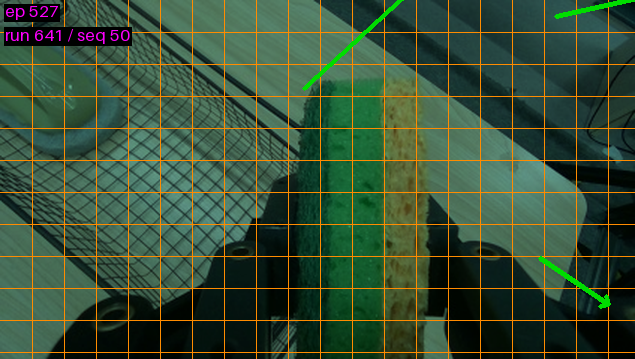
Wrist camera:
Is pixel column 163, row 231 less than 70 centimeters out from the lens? Yes.
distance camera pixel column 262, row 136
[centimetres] 32.5 centimeters.
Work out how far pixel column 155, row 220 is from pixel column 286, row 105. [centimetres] 16.9 centimeters.
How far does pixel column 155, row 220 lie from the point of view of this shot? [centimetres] 27.5 centimeters.
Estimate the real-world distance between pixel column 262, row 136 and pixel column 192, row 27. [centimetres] 15.4 centimeters.
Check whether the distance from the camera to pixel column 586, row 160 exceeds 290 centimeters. No.
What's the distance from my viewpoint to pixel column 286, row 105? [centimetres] 34.3 centimeters.
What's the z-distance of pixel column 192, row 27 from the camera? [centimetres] 35.8 centimeters.
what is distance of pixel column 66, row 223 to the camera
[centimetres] 26.2 centimeters.
